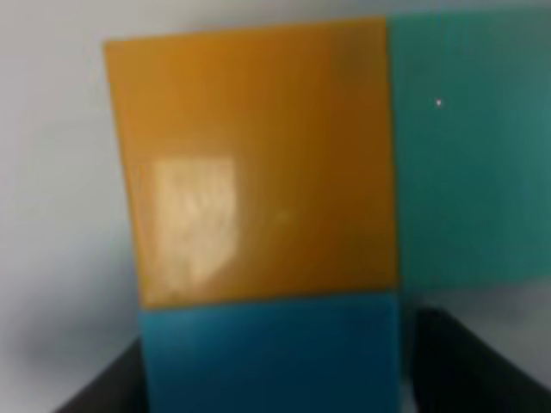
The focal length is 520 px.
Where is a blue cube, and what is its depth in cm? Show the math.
Pixel: (271, 353)
Edges: (142, 352), (399, 352)
Span in pixels = 399 - 142 = 257 px
True span ≈ 4.6 cm
Distance = focal length · true span / span in pixels = 520 · 4.6 / 257 = 9.3 cm
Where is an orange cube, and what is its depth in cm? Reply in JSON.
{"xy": [258, 154], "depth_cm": 8.6}
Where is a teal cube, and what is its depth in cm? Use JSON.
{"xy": [469, 146], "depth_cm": 9.1}
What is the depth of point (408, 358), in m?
0.126
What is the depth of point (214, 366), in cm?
9.3
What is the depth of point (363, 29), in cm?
8.1
